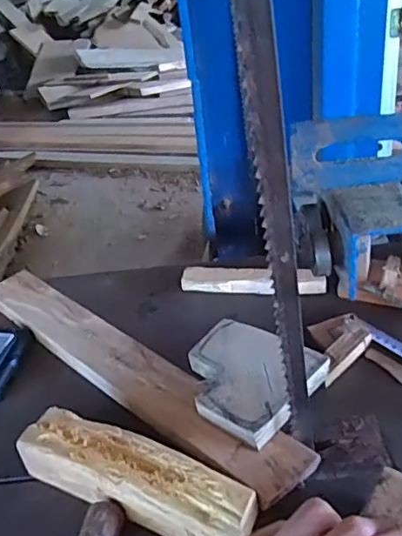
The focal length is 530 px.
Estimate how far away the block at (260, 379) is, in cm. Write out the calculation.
Endpoints: (204, 335), (310, 395)
Actual size ≈ 11.6 cm
Apparent size = √((310 - 204)² + (395 - 335)²) = 122 px
Distance = focal length · actual size / apparent size = 530 · 11.6 / 122 = 50.4 cm
